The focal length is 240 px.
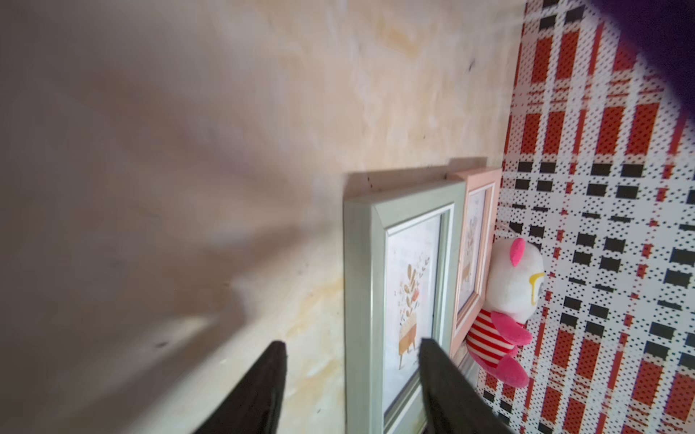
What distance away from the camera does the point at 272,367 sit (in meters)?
0.079

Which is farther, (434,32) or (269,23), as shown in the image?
(434,32)

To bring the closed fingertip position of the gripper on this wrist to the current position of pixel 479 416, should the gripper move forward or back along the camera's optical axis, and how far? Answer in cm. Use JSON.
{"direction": "back", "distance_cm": 3.6}

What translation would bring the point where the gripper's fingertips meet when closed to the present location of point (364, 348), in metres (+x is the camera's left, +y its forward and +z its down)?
(-0.009, 0.054, 0.026)

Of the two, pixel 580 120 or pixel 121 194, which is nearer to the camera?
pixel 121 194

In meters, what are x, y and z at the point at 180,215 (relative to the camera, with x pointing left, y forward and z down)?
(0.055, 0.079, 0.000)

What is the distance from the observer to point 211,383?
95mm

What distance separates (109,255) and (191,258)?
2.1 centimetres

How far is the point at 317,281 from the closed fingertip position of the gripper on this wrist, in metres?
0.043

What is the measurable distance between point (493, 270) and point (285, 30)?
38.3cm

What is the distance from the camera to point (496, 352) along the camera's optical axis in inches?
13.84

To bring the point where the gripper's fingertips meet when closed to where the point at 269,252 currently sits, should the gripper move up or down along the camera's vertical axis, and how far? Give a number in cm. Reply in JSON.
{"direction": "up", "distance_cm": 3.5}

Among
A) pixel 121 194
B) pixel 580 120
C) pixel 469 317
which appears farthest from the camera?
pixel 580 120

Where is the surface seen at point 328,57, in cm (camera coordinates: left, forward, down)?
(1.0, 11.3, -6.9)

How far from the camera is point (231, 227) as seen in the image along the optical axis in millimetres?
92

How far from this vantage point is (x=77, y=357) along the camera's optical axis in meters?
0.065

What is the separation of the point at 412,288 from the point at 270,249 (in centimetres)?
13.2

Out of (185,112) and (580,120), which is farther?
(580,120)

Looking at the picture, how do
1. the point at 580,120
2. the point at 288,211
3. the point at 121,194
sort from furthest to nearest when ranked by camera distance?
the point at 580,120 → the point at 288,211 → the point at 121,194

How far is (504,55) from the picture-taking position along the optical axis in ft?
1.094

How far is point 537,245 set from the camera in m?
0.464

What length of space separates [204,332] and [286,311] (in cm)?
3.6

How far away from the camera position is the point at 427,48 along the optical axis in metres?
0.178

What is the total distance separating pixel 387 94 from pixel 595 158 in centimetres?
46.2

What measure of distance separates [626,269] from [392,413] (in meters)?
0.456

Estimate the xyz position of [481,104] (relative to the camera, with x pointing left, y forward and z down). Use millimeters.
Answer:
(-155, 286, -122)

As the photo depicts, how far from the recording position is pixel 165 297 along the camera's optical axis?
0.259 ft
